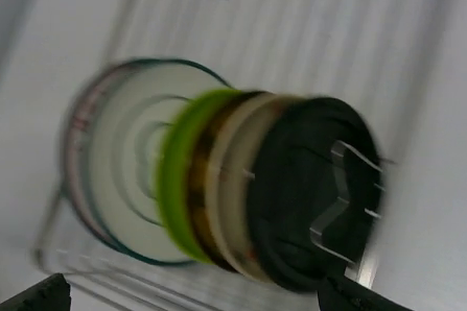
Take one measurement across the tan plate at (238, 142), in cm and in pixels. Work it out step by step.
Real size ~ 12.7 cm
Edge pixels: (232, 265), (260, 96)
Size in the image = sqrt((260 - 232)**2 + (265 - 96)**2) = 171 px
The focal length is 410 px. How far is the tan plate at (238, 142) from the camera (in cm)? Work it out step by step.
Distance from the camera = focal length * real size / size in the image = 410 * 12.7 / 171 = 30.5 cm
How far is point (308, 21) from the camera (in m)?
0.436
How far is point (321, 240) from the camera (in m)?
0.301
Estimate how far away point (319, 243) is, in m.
0.300
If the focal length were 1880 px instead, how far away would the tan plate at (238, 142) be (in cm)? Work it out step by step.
Distance from the camera = focal length * real size / size in the image = 1880 * 12.7 / 171 = 139.6 cm
